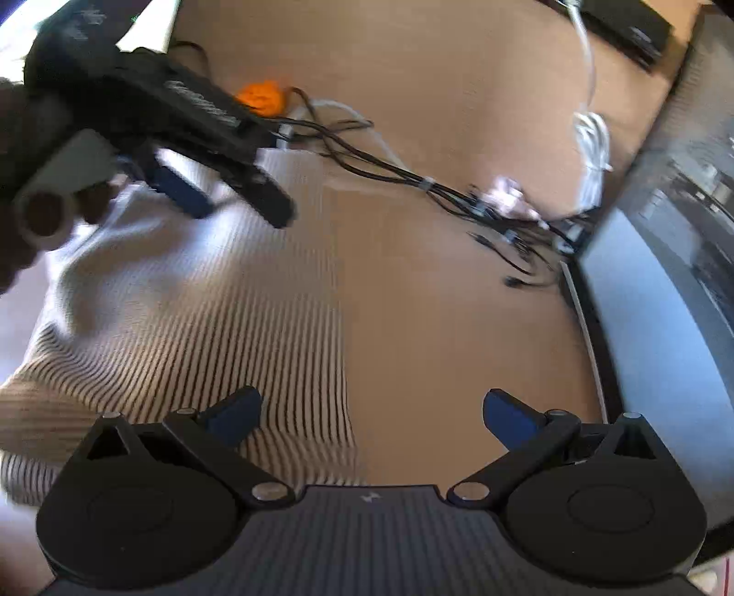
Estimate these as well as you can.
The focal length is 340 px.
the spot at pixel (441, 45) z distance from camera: 29.0 cm
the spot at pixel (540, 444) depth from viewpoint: 6.9 cm
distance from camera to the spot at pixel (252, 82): 33.7 cm
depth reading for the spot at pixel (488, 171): 38.0 cm
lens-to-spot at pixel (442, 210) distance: 40.0 cm
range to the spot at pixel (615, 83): 26.1 cm
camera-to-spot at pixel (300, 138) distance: 35.7 cm
